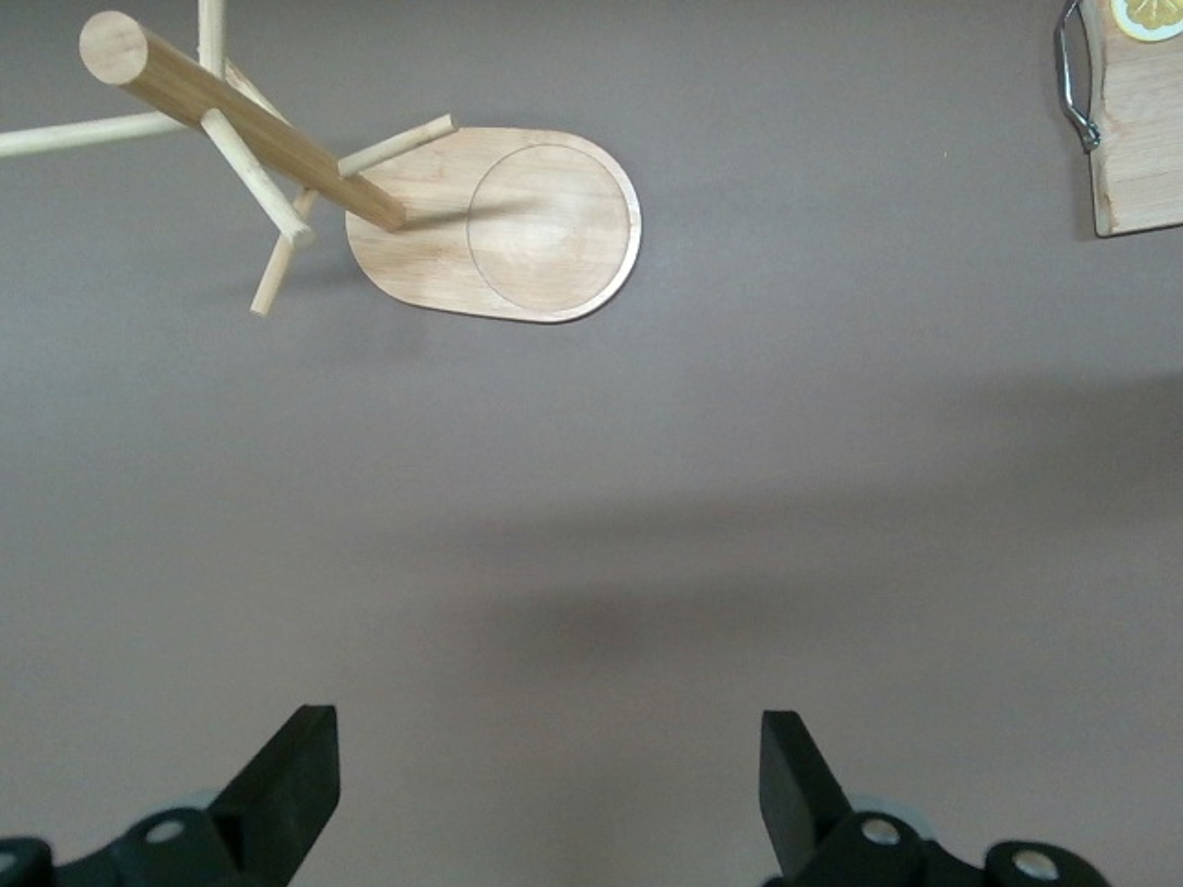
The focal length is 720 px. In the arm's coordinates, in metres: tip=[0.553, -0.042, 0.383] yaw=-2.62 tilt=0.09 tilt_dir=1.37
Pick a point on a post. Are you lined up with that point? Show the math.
Post: at (124, 54)
Going straight down, the gripper lands at: (613, 455)
Error right in the picture ≈ -0.155 m
Error up in the picture ≈ 0.188 m
Picture right, in the arm's axes = (cos(yaw), sin(yaw)) = (cos(-2.62), sin(-2.62)) = (-0.867, -0.498)
Picture up, in the arm's axes = (-sin(yaw), cos(yaw)) = (0.498, -0.867)
Move = error right · picture right + error up · picture up = -0.155 · (-0.867, -0.498) + 0.188 · (0.498, -0.867) = (0.228, -0.086) m
Goal = tip + move = (0.553, -0.042) + (0.228, -0.086) = (0.781, -0.128) m
Length of the move = √(0.228² + (-0.086)²) = 0.244 m
Lined up (within 0.02 m)? 0.244 ≥ 0.02, so no
